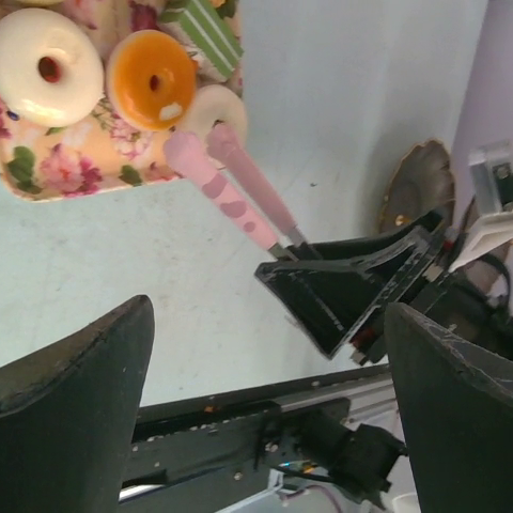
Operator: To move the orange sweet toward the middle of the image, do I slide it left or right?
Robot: right
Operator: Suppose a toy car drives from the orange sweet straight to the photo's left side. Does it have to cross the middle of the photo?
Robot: no
